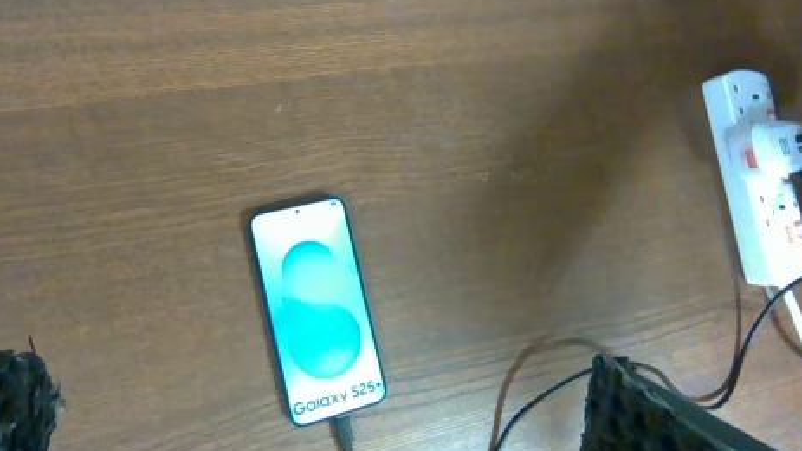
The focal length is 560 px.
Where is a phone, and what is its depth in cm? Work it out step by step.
Position in the image: (316, 299)
Edges: (294, 206), (340, 413)
Size in pixels = sqrt((340 - 294)^2 + (413 - 206)^2) = 212 px
True size ≈ 15.6 cm
Distance from the camera = focal length * true size / size in pixels = 560 * 15.6 / 212 = 41.2 cm
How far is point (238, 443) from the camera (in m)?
0.400
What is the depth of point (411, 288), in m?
0.451
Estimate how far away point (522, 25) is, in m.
0.514
